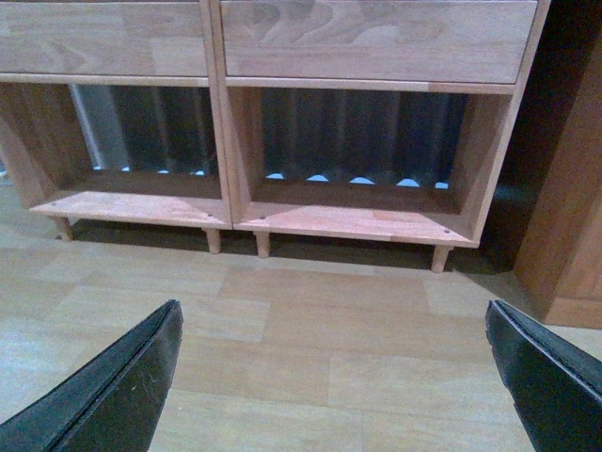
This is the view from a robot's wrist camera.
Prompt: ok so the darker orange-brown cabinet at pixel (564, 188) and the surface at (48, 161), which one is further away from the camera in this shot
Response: It's the surface at (48, 161).

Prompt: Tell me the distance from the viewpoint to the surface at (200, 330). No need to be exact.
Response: The surface at (200, 330) sits about 788 millimetres away.

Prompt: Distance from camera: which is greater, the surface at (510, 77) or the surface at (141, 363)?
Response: The farther one is the surface at (510, 77).

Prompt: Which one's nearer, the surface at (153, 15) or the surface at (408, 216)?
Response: The surface at (153, 15) sits closer.

